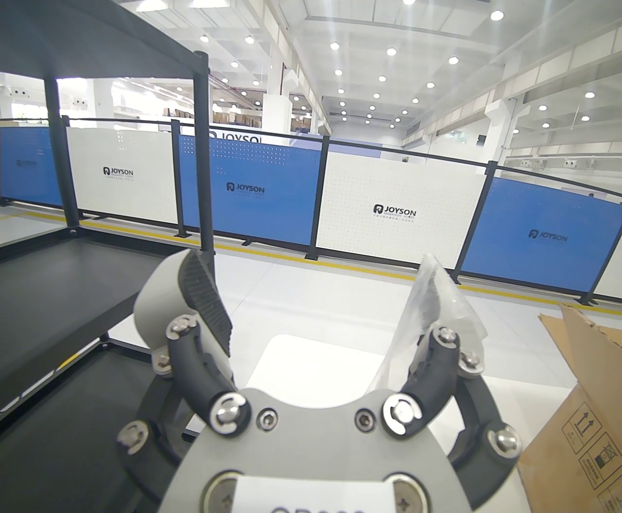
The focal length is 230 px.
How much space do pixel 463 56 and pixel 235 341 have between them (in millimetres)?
9199

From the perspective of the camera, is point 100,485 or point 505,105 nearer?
point 100,485

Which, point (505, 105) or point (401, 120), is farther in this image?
point (401, 120)

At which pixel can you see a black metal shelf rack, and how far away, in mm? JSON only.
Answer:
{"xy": [73, 273], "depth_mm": 353}

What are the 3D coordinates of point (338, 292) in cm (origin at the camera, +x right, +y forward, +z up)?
(18.1, 190.7, -29.5)

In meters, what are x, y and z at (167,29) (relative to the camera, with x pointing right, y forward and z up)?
(-4.699, 6.654, 7.112)

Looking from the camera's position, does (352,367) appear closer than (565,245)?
Yes

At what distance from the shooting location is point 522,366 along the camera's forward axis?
4.302 ft

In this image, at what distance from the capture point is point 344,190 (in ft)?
7.17

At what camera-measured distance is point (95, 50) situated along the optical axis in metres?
0.28

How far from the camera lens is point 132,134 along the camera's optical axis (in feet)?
7.23

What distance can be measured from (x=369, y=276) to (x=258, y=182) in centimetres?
141.2

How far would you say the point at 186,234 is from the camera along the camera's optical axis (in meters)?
2.53

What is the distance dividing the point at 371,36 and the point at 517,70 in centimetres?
416.9

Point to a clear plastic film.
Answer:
(438, 301)

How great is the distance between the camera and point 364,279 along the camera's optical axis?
86.43 inches

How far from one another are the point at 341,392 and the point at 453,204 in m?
2.21

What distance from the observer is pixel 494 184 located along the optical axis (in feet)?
6.55

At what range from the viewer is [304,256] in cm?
254.6
